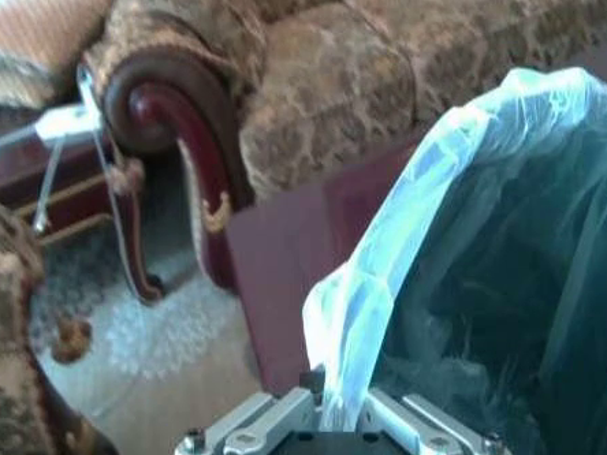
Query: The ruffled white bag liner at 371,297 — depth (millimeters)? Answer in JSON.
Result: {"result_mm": 189}
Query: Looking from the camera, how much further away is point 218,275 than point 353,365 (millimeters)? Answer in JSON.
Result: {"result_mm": 1245}
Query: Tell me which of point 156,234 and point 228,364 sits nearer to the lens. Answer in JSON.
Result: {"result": "point 228,364"}
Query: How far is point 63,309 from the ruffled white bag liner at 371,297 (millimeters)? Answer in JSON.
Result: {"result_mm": 1687}
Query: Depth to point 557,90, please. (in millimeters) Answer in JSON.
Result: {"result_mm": 239}
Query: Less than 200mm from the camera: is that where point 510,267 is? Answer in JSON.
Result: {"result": false}
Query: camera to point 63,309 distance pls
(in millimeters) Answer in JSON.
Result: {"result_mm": 1602}
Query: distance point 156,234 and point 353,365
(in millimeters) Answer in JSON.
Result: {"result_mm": 1663}
